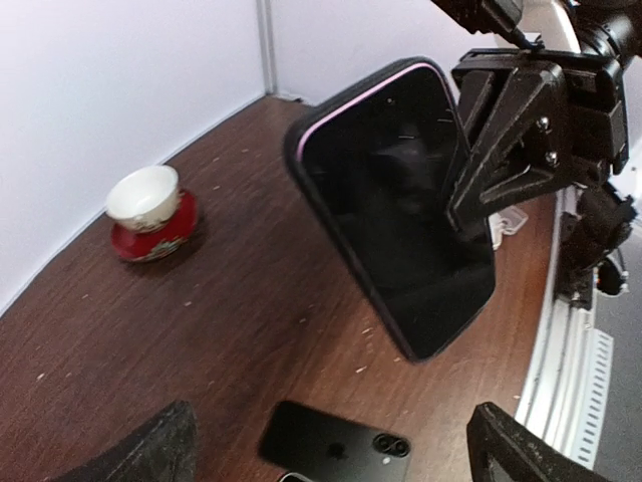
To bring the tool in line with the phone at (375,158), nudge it right.
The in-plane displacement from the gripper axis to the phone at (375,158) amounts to 15mm right and 68mm up.
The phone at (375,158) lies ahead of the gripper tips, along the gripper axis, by 61mm.
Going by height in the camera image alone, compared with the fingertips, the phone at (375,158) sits higher.
